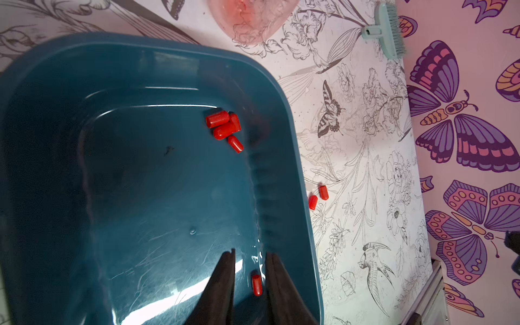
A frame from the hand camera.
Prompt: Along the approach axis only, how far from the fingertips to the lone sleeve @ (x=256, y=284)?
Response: 5.2 centimeters

